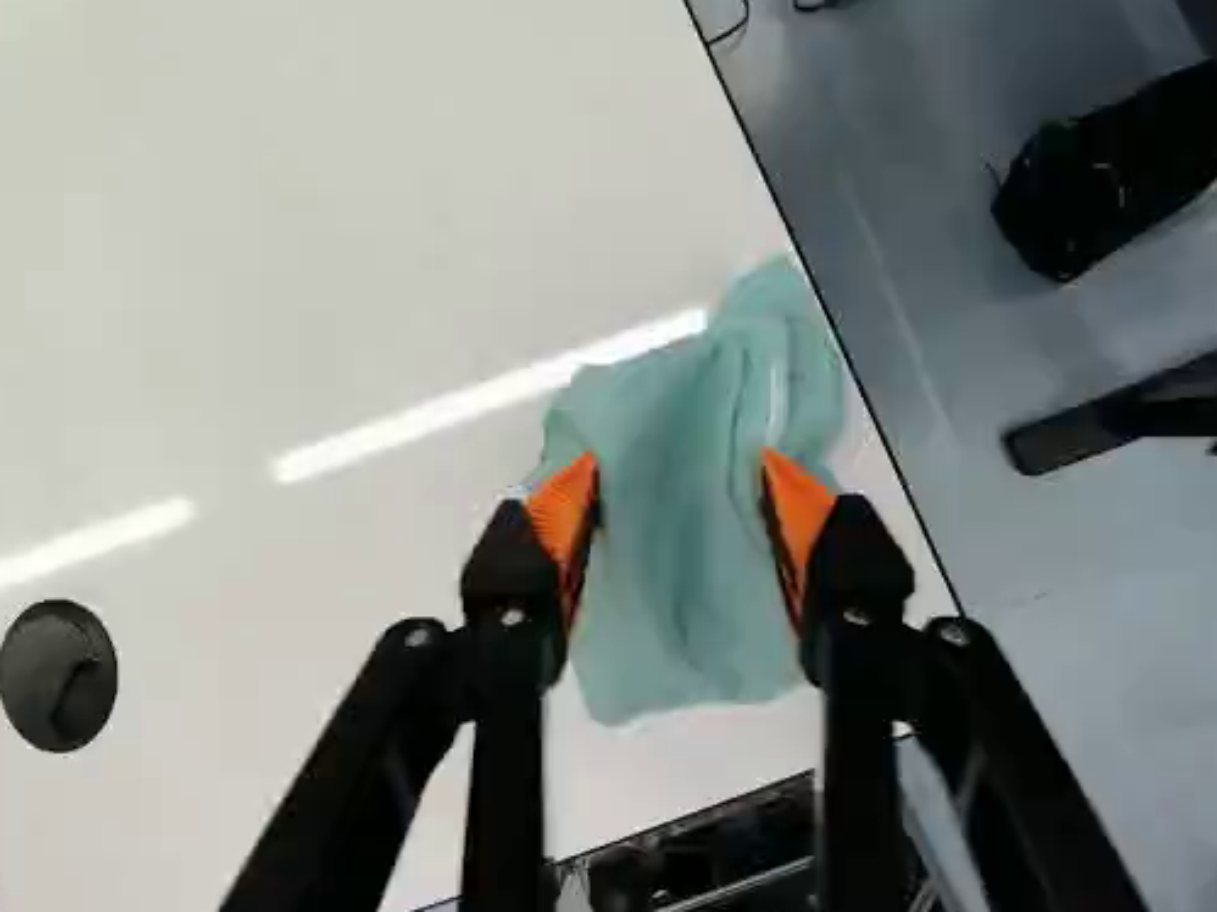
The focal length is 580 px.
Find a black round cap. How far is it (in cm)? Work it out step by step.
Pixel: (54, 676)
Edge pixels: (58, 601), (58, 752)
Apparent size = 752 - 601 = 151 px
True size ≈ 8.9 cm
Depth = focal length * true size / apparent size = 580 * 8.9 / 151 = 34.2 cm
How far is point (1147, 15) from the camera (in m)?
1.101
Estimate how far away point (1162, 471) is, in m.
1.015
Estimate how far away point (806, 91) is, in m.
1.135
